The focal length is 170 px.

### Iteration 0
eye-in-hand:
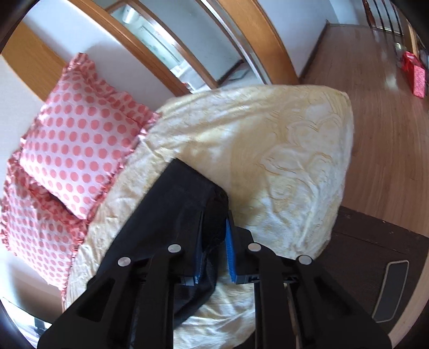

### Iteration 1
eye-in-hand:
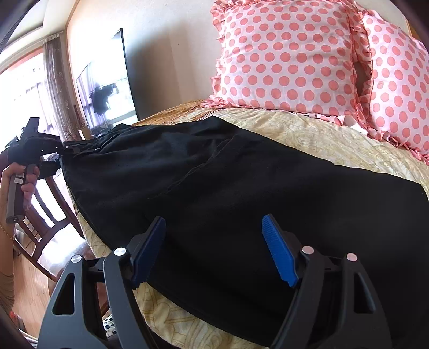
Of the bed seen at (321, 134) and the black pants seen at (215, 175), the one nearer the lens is the black pants.
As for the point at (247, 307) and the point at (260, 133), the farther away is the point at (260, 133).
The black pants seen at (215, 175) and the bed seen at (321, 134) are 23 centimeters apart.
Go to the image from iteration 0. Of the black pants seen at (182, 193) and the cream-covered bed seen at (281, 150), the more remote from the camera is the black pants.
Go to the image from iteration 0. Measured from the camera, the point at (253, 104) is 20 centimeters away.
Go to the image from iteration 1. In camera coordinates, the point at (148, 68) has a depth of 74 centimeters.
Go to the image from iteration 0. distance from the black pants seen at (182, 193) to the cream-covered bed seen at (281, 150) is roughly 12 centimeters
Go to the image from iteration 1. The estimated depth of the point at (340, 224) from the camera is 11 centimeters.
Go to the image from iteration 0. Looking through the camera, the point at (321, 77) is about 111 centimeters away.
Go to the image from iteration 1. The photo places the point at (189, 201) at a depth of 16 centimeters.
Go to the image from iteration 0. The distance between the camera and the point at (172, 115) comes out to 35 centimeters.
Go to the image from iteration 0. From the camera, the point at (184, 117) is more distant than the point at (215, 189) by 15 centimeters.
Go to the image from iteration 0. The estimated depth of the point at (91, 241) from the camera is 31 centimeters.
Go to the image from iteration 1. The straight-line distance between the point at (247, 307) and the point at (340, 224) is 10 centimeters.
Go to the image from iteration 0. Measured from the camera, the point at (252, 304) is 10 centimeters away.
